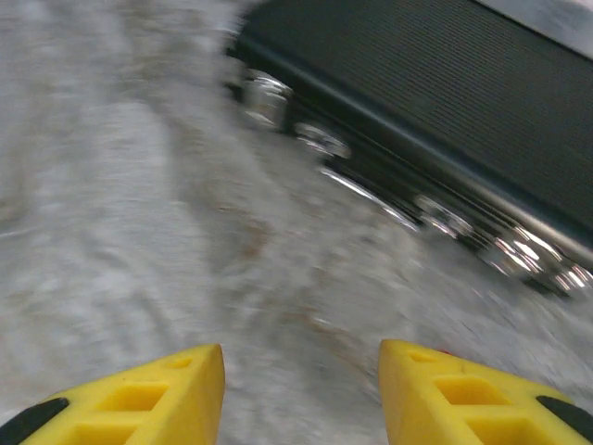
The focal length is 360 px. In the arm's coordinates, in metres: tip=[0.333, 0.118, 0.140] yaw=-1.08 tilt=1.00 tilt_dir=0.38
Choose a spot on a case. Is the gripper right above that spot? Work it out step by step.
Case: pixel (435, 139)
Spot straight below the gripper: (264, 403)
Offset right in the image ≈ 0.093 m
Offset up in the image ≈ 0.138 m
Image right, in the arm's axes = (cos(yaw), sin(yaw)) = (cos(-1.08), sin(-1.08)) = (0.471, -0.882)
Image up, in the arm's axes = (-sin(yaw), cos(yaw)) = (0.882, 0.471)
Move = offset right × image right + offset up × image up = 0.093 × (0.471, -0.882) + 0.138 × (0.882, 0.471) = (0.166, -0.017) m
Target = tip + move = (0.333, 0.118) + (0.166, -0.017) = (0.499, 0.101) m
Length of the move = √(0.166² + (-0.017)²) = 0.167 m
Lined up (within 0.02 m)? 0.167 ≥ 0.02, so no
